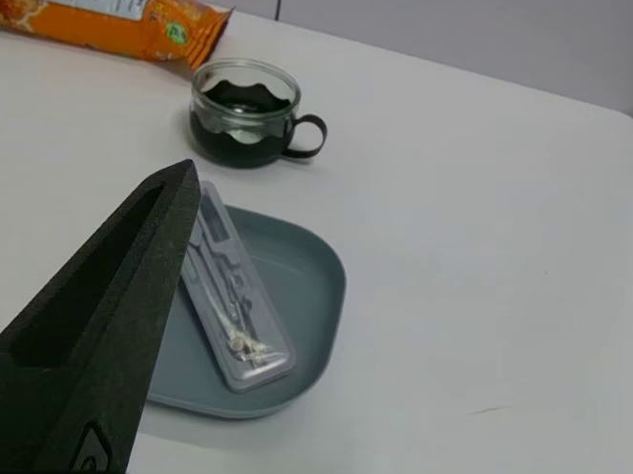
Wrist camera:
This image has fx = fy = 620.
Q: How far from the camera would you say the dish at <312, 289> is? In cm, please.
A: Depth: 36.5 cm.
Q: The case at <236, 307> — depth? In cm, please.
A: It's about 32.9 cm away.
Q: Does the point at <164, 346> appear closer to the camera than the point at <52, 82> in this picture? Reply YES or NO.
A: YES
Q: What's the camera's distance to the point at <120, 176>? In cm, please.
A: Depth: 41.9 cm.
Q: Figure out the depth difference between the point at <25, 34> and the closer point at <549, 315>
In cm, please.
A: It's 13.2 cm deeper.
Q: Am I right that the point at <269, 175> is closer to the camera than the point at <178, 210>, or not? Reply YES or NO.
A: NO
